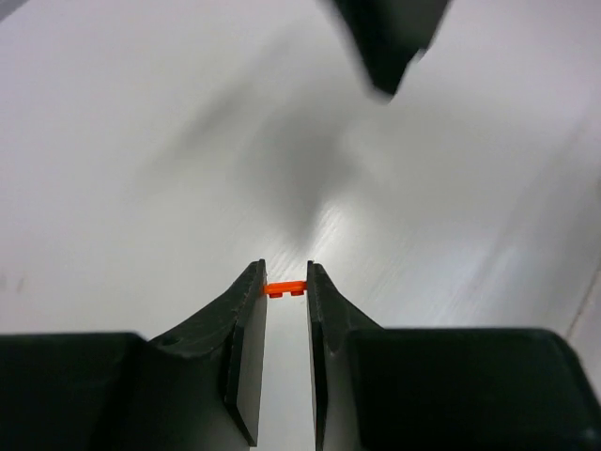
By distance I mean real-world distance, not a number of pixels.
distance pixel (553,261) and pixel (245,361) Answer: Around 16.8 in, point to point.
Camera-to-pixel (245,361) range? Answer: 3.2 in from the camera.
What's the camera depth reading for pixel (245,382)? Answer: Estimated at 3.3 in.
Estimate the camera's range to pixel (253,289). Answer: I'd say 4.4 in.
